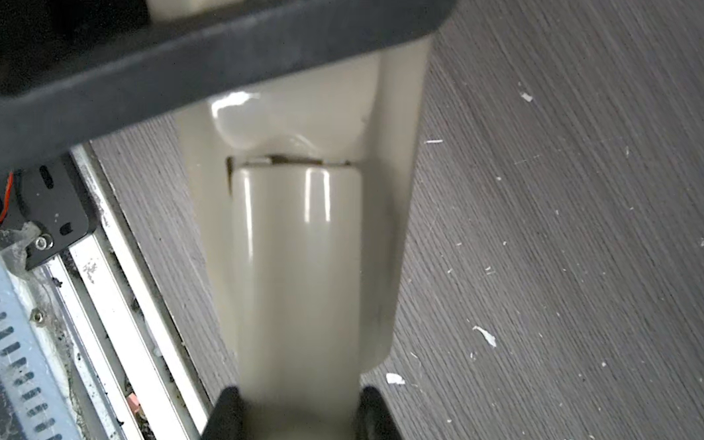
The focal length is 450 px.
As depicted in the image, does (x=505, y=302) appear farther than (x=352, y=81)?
Yes

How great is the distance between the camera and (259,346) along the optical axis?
0.085 metres

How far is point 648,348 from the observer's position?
288 mm

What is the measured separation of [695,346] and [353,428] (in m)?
0.275

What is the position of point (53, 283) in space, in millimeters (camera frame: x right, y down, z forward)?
(-206, 41, 292)

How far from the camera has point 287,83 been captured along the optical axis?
0.225 ft

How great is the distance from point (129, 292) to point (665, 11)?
0.365 meters

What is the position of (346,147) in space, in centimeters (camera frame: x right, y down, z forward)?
(-0.2, -1.2, 7.6)

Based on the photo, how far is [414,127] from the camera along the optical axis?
8.3 cm

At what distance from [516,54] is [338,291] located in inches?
9.07

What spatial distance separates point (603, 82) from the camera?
0.265 metres

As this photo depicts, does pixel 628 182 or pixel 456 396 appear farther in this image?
pixel 456 396

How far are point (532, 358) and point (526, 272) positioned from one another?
48mm

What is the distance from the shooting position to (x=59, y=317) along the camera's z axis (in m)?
0.293

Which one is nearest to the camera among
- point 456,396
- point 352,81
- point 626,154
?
point 352,81

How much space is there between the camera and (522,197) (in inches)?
10.88

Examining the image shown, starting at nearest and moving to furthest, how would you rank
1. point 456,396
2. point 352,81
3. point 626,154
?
point 352,81, point 626,154, point 456,396

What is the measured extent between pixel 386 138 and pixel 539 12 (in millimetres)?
229

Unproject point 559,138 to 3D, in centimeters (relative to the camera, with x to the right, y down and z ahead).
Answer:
(11.9, -4.6, 27.1)

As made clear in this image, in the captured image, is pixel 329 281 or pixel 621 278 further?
pixel 621 278

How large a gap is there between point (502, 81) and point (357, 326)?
0.727 feet

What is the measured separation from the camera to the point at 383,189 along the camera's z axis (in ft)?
0.283

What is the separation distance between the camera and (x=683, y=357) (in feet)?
0.944
